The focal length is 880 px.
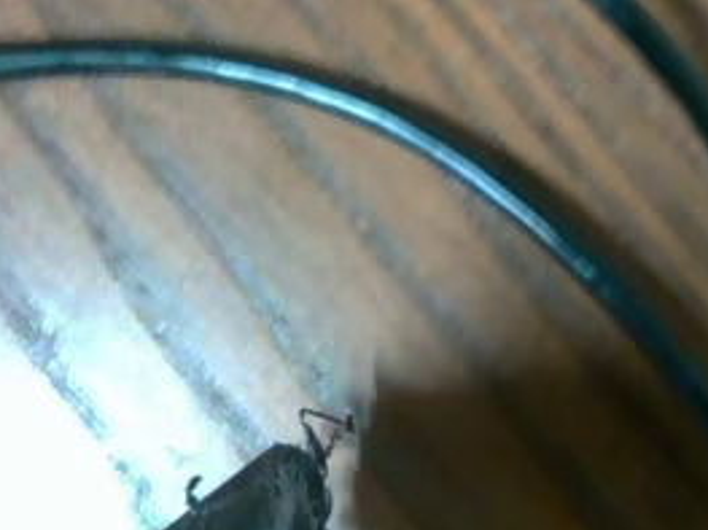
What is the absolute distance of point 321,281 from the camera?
11.6cm

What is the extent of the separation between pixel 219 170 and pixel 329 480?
0.04 m

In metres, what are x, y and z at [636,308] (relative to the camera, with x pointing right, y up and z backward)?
(0.037, -0.006, -0.109)

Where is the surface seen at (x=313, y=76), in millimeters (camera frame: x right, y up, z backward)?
(-5, 24, -116)

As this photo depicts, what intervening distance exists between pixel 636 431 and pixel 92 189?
77 mm

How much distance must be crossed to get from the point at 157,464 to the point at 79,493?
1.0 centimetres

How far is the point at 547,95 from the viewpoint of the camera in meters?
0.11

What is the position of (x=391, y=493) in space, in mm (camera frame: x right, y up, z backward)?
(5, -29, -114)

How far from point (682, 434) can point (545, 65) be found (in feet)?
0.17

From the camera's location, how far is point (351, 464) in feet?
0.38

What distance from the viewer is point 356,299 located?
11.5cm

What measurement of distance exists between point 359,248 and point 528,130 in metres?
0.03

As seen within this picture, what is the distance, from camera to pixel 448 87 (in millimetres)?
114

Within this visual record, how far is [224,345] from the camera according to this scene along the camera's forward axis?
11.8cm

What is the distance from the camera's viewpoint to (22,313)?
122 millimetres

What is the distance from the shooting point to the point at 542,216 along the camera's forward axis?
11.1 cm

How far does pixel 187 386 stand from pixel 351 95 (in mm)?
42

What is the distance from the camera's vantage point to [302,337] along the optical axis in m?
0.12
